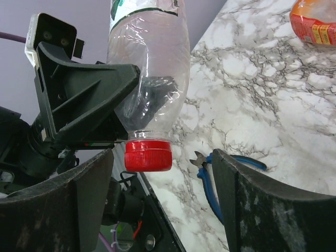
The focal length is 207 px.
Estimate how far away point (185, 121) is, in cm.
51.6
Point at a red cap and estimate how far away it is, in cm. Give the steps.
Position in the image: (149, 155)
Opposite edges: (124, 155), (172, 155)
Apparent size = 172 − 124 = 48 px
Actual size ≈ 3.2 cm
Distance = focal length × actual size / apparent size = 207 × 3.2 / 48 = 13.8 cm
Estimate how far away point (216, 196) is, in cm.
36.8
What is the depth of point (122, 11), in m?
0.149
